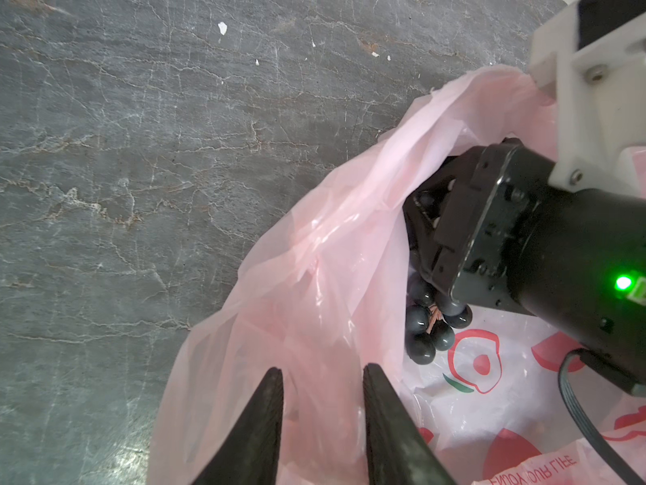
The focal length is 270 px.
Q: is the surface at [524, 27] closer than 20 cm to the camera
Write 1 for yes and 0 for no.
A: 0
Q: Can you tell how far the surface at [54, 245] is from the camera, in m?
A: Maybe 0.15 m.
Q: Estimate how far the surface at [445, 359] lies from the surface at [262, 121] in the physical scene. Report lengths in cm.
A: It's about 21 cm.
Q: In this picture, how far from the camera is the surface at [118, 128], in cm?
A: I'd say 17 cm.
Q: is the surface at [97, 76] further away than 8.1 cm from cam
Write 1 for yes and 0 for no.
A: 1
